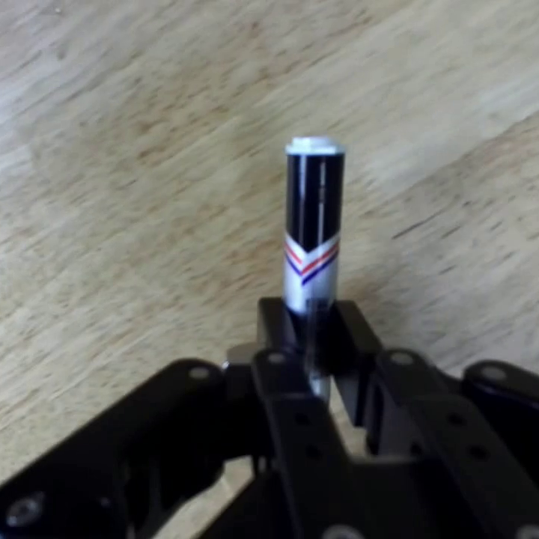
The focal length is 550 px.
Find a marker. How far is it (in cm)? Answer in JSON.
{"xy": [314, 152], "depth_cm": 14.2}
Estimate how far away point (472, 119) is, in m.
0.18
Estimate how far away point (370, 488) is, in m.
0.09
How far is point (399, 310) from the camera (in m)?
0.19
